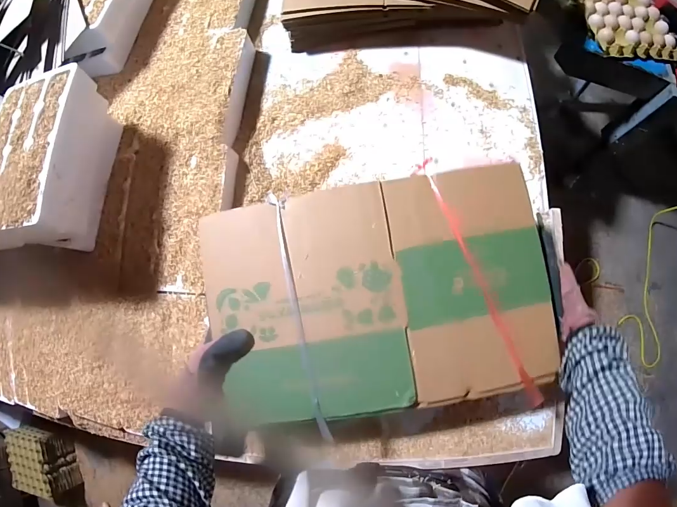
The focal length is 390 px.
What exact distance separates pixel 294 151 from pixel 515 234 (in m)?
0.384

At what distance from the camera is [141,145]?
0.603 meters

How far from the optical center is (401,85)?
635mm

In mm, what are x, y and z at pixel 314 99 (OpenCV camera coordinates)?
(-48, -271, 648)

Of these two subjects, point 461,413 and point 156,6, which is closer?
point 461,413

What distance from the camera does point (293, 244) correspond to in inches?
18.58

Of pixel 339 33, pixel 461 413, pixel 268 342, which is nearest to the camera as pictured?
pixel 268 342

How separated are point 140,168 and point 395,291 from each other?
47.7cm

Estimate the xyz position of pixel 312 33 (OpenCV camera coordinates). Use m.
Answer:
(-0.060, -0.402, 0.632)

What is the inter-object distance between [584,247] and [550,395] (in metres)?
0.918

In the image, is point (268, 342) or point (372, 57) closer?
point (268, 342)

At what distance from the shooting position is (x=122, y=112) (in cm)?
60.8

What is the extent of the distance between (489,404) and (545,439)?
0.123 metres

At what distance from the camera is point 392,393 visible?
16.90 inches

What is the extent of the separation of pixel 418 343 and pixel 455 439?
0.770 ft

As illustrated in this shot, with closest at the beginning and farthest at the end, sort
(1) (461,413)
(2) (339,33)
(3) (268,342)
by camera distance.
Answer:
(3) (268,342) → (1) (461,413) → (2) (339,33)

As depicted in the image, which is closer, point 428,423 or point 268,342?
point 268,342

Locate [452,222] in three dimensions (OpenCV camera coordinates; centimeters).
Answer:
(13.3, -3.7, 44.3)

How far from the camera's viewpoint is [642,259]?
1149 mm

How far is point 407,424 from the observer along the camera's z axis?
1.809 feet

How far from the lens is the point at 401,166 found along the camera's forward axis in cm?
61.5

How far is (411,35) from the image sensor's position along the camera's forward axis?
2.073 feet

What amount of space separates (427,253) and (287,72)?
1.486 ft
